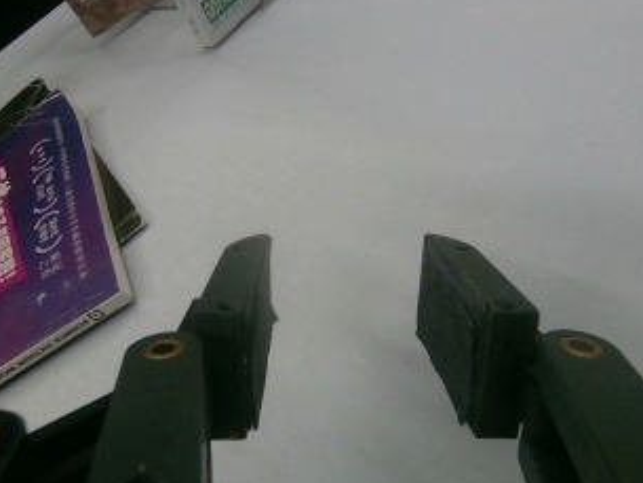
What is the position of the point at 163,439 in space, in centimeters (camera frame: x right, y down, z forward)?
(-1.8, 2.2, 5.1)

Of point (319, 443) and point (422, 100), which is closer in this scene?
point (319, 443)

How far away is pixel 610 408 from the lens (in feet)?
0.19

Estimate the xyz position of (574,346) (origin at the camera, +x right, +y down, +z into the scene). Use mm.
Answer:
(38, 16, 69)

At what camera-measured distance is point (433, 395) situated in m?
0.13

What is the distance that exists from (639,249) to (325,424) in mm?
103

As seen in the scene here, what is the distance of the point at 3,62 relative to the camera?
0.43 meters

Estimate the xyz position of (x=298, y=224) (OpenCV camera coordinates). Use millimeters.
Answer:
(-9, -7, 181)

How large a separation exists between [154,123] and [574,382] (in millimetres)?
256

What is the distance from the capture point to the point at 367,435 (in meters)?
0.13

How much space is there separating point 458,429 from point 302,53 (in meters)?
0.21

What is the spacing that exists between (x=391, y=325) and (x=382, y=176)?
0.213 feet

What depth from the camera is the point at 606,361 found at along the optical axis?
66 millimetres

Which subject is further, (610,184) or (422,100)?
(422,100)

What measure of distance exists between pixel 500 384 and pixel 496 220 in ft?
0.30

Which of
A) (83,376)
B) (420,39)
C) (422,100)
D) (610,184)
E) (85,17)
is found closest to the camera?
(610,184)

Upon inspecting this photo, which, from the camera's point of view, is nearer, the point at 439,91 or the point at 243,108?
the point at 439,91

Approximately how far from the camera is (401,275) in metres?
0.15

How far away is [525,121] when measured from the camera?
6.92 inches

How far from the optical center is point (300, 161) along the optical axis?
203 mm

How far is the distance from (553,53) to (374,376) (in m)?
0.15

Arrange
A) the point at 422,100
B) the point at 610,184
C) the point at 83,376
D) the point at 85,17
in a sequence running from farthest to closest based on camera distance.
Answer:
the point at 85,17 → the point at 422,100 → the point at 83,376 → the point at 610,184

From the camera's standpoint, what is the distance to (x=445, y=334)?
0.286 feet
